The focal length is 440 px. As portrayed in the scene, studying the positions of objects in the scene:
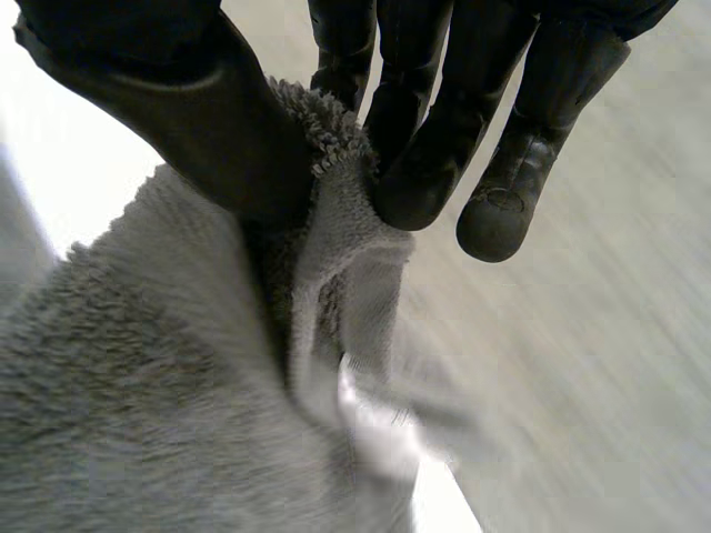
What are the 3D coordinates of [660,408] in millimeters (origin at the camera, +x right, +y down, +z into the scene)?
(339, 159, 475)

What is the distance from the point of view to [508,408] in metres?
0.538

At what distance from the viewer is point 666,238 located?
471 mm

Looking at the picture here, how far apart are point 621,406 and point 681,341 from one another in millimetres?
96

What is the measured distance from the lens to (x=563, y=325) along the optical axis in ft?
1.682

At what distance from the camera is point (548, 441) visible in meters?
0.520

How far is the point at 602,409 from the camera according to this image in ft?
1.632

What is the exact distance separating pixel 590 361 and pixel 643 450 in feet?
0.356

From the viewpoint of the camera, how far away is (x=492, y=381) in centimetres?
54.5

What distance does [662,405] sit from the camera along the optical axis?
475mm

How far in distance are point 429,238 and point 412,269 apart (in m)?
0.047

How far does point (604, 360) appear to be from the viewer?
0.496 m

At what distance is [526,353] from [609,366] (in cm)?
8.9

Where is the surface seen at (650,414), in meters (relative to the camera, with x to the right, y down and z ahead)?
(0.330, 0.168, 0.479)

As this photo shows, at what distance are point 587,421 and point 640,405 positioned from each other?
2.29 inches

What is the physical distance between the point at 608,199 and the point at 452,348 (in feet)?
0.830

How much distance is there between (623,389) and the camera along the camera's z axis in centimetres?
48.9

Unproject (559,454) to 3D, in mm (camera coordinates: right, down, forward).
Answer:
(247, 228, 516)
